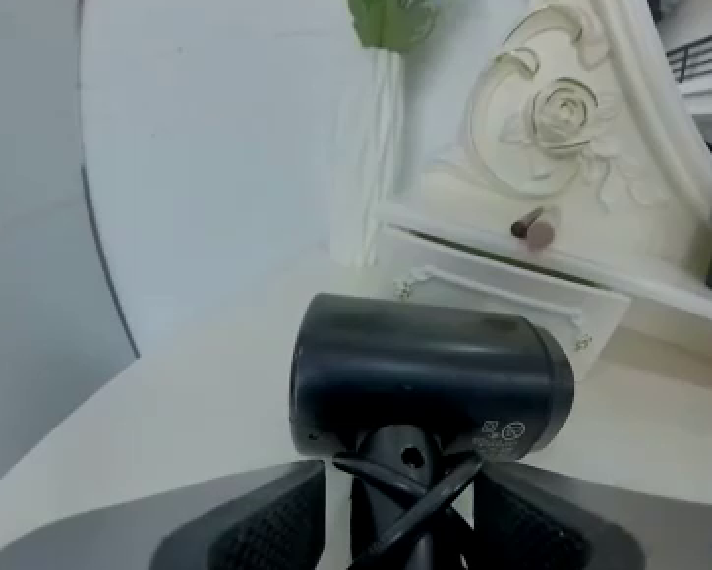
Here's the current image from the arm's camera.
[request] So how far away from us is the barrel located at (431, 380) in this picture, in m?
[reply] about 0.100 m
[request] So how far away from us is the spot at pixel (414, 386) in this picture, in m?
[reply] about 0.101 m
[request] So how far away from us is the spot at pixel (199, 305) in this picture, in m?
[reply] about 0.608 m
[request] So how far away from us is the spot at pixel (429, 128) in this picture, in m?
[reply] about 0.279 m
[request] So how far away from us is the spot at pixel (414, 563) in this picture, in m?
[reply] about 0.068 m
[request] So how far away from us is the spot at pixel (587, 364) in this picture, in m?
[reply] about 0.168 m
